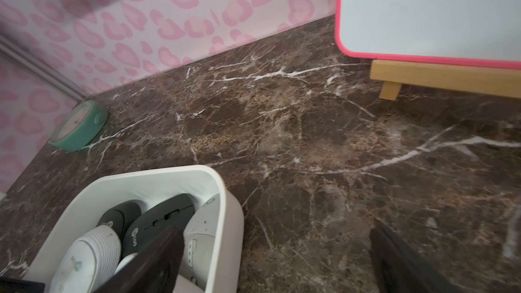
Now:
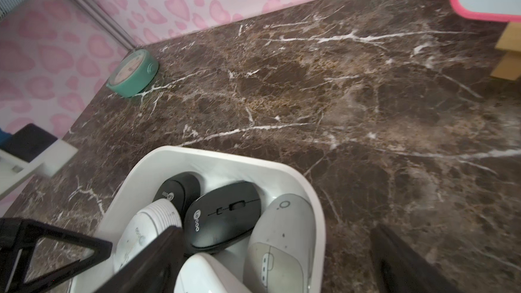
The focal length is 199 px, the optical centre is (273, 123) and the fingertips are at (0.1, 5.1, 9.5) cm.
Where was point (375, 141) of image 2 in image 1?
[299, 165]
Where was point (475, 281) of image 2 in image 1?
[374, 278]
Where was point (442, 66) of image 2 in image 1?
[347, 93]
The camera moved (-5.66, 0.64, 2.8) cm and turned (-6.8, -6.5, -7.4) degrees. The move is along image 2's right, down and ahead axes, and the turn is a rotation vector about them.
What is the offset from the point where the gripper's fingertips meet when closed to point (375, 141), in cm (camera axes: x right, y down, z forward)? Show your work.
In image 1: (299, 165)
Lens distortion: small
Without the rotation = (299, 165) rotated by (6.8, 6.5, 7.4) degrees = (317, 146)
Shift in x = 317 − 375 = -58 px
Pixels from centre = 317 − 273 = 44 px
Depth = (focal length × move right − pixels from centre × move ahead) / shift = (199 × (-5.66) − 44 × 2.8) / (-58) = (-1126.34 − 123.2) / (-58) = -1249.54 / (-58) = 21.5 cm
Right of the camera ≈ 11.0 cm
Down from the camera ≈ 1.8 cm
Offset = (right, down, depth) − fingertips = (11.0, 1.8, 21.5) − (0.1, 5.1, 9.5) = (10.9, -3.3, 12.0) cm
If I closed now, would that point be between the fingertips? no
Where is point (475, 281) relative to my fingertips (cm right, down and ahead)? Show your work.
In image 1: (374, 278)
Lens distortion: small
Without the rotation = (374, 278) rotated by (6.8, 6.5, 7.4) degrees = (374, 263)
Shift in x = 374 − 475 = -101 px
Pixels from centre = 374 − 273 = 101 px
Depth = (focal length × move right − pixels from centre × move ahead) / shift = (199 × (-5.66) − 101 × 2.8) / (-101) = (-1126.34 − 282.8) / (-101) = -1409.14 / (-101) = 14.0 cm
Right of the camera ≈ 14.3 cm
Down from the camera ≈ 10.4 cm
Offset = (right, down, depth) − fingertips = (14.3, 10.4, 14.0) − (0.1, 5.1, 9.5) = (14.2, 5.3, 4.5) cm
If I closed now, would that point be between the fingertips? no
